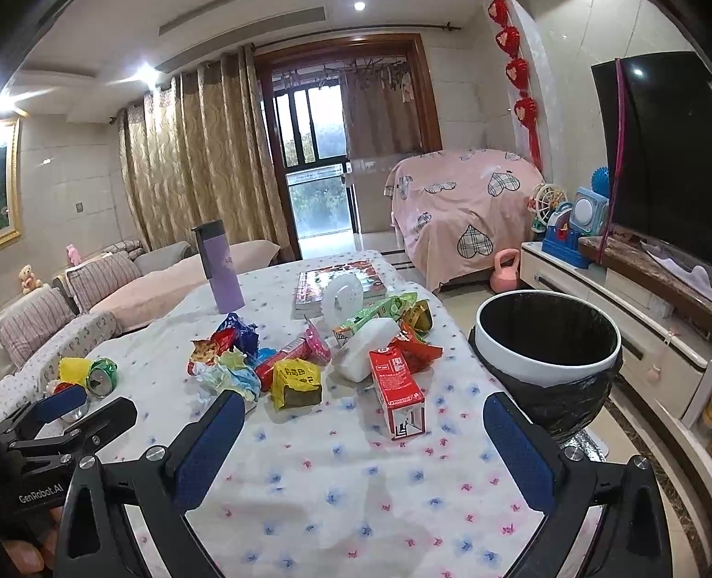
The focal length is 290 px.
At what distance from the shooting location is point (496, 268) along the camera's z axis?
1.447 m

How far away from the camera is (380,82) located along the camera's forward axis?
266.0 cm

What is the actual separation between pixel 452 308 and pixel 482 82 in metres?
1.984

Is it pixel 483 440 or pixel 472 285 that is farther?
pixel 472 285

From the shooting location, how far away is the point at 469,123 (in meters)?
2.051

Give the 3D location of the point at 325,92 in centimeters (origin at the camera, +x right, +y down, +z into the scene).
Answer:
(-40.8, -261.8, 314.5)

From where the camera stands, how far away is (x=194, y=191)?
2.148 meters

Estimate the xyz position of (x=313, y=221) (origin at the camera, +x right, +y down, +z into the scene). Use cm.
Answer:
(-58.4, -93.0, 384.5)

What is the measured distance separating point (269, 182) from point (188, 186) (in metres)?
0.787

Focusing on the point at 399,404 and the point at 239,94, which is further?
the point at 239,94

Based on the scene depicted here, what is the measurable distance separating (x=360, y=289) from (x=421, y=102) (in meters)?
2.417

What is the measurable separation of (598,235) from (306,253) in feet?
9.461

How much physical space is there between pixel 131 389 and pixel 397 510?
429 mm

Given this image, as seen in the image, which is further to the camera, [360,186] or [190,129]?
[360,186]

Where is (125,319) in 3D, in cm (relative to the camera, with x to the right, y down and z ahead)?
(-146.5, 16.1, 137.7)

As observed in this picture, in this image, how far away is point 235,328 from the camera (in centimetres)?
34.8

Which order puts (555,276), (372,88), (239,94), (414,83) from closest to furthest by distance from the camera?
(555,276)
(239,94)
(414,83)
(372,88)

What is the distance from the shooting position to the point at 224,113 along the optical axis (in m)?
1.938

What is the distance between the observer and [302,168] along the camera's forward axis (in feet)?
11.870

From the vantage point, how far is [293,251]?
2472 mm

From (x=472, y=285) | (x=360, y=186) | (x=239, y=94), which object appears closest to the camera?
(x=472, y=285)

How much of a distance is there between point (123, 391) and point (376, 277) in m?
0.505

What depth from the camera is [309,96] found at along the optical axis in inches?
127.03
